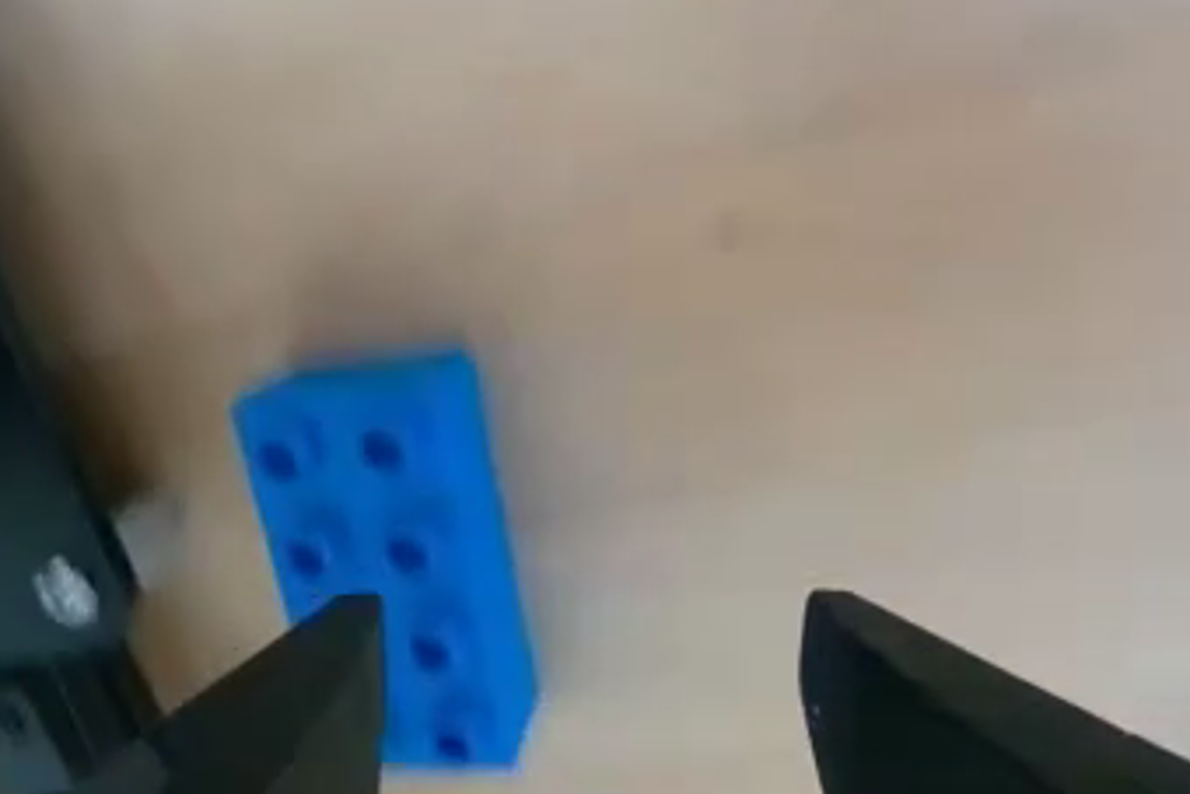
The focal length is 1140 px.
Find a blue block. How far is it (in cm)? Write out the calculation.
Location: (386, 550)
Endpoints: (349, 362), (431, 766)
Span in the image = √((431 - 349)² + (766 - 362)²) = 412 px
Actual span ≈ 6.6 cm
Depth = focal length · actual span / span in the image = 1140 · 6.6 / 412 = 18.3 cm
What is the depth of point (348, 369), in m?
0.18
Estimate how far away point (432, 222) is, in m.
0.17
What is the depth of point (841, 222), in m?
0.15
